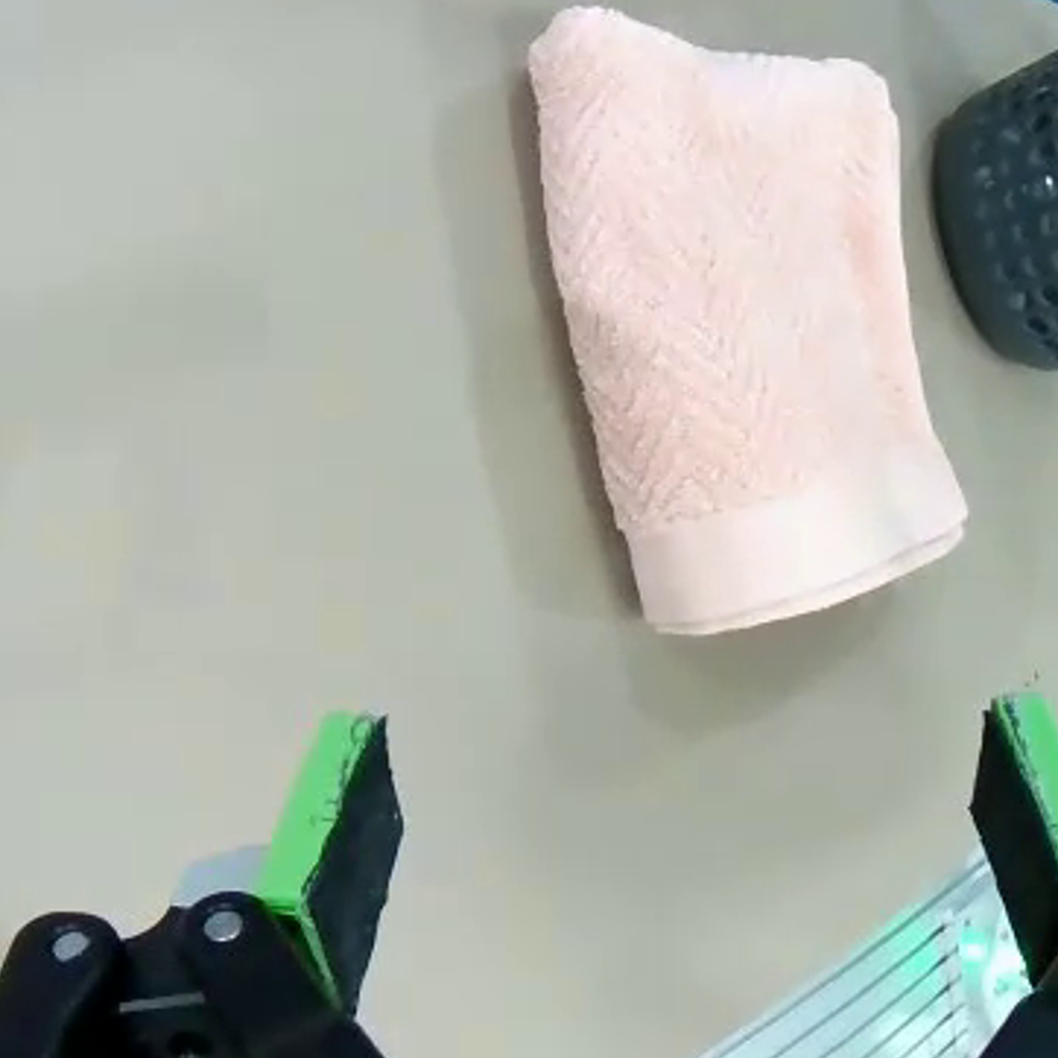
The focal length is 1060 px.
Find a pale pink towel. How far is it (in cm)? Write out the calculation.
Pixel: (723, 185)
Edge pixels: (699, 49), (800, 613)
Span in the image = sqrt((800 - 699)^2 + (613 - 49)^2) = 573 px
True span ≈ 23.3 cm
Distance = focal length * true span / span in the image = 1060 * 23.3 / 573 = 43.1 cm
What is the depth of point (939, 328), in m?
0.630
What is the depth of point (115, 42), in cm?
30.5
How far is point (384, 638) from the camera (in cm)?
35.5
